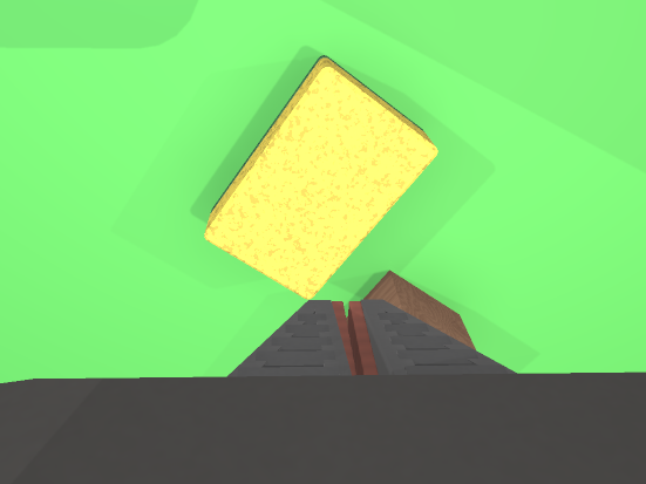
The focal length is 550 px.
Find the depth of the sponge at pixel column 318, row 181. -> 271 mm
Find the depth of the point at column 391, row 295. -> 317 mm
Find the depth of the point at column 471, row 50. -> 279 mm
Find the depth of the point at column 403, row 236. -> 325 mm
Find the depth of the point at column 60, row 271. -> 323 mm
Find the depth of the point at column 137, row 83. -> 276 mm
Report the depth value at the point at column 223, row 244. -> 284 mm
